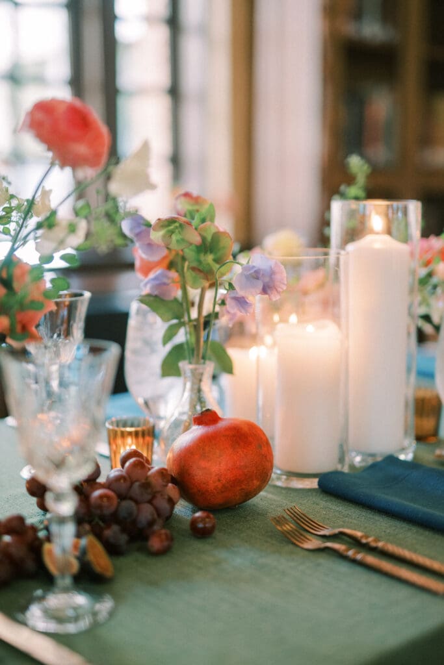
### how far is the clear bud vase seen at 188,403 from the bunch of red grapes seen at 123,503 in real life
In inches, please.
About 7.1in, straight-line.

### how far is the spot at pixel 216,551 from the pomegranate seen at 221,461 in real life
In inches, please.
About 3.3in, straight-line.

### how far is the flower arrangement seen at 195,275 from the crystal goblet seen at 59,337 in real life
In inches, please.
About 5.0in, straight-line.

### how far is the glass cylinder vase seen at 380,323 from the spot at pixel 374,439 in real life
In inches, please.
About 4.3in, straight-line.

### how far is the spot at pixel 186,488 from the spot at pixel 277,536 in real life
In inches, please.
About 3.5in, straight-line.

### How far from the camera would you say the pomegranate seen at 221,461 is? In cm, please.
That's 101.5cm.

